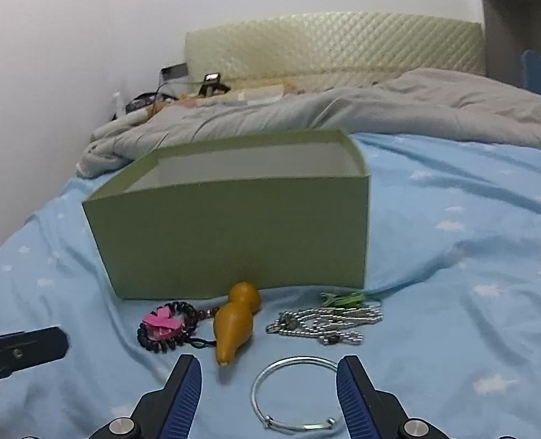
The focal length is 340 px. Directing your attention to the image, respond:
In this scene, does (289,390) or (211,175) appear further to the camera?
(211,175)

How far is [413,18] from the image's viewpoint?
150.1 centimetres

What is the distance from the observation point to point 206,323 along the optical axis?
256 mm

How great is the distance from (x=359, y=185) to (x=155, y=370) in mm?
195

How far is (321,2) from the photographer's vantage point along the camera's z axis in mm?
1609

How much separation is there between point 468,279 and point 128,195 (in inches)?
11.92

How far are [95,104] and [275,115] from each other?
1265mm

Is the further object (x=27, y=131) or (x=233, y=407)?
(x=27, y=131)

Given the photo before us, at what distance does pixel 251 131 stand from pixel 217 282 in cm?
59.0

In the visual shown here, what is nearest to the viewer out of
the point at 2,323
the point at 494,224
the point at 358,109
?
the point at 2,323

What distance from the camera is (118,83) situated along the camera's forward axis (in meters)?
1.771

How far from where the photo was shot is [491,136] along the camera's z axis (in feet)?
2.285

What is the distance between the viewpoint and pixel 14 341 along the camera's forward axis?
0.120 metres

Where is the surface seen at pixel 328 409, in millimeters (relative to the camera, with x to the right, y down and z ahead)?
(35, 109, 170)

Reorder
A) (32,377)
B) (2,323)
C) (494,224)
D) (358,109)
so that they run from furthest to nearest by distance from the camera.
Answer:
1. (358,109)
2. (494,224)
3. (2,323)
4. (32,377)

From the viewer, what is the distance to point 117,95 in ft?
5.225

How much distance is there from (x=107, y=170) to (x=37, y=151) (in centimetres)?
62.7

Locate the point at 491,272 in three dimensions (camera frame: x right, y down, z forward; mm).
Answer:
(212, 41, 266)

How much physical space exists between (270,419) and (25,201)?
1332mm

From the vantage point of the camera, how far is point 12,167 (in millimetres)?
990

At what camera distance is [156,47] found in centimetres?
178.8

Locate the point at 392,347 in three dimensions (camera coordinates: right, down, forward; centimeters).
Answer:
(8.6, 8.7, 21.0)

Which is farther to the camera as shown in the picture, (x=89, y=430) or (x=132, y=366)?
(x=132, y=366)
